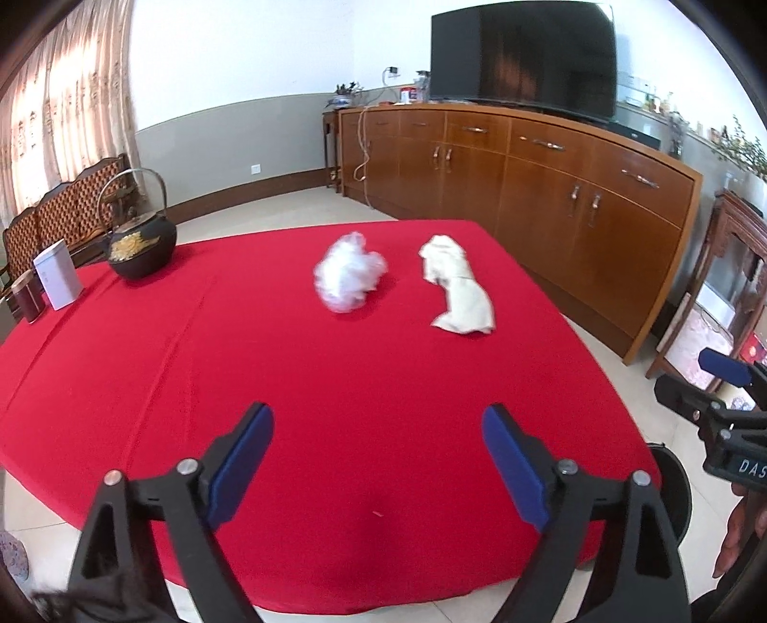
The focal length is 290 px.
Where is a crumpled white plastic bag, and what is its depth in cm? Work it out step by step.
Position in the image: (349, 278)
Edge pixels: (326, 252), (367, 293)
Apparent size = sqrt((367 - 326)^2 + (293 - 252)^2) = 58 px
True size: about 6.1 cm
Depth = focal length * true size / apparent size = 290 * 6.1 / 58 = 30.5 cm
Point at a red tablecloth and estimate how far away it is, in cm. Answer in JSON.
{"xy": [287, 383], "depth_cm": 22.7}
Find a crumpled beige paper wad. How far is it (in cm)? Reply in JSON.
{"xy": [457, 290], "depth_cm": 27.9}
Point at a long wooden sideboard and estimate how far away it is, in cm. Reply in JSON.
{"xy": [551, 191], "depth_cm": 88.3}
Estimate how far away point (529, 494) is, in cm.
6.6
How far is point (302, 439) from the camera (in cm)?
18.8
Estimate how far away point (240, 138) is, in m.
1.941
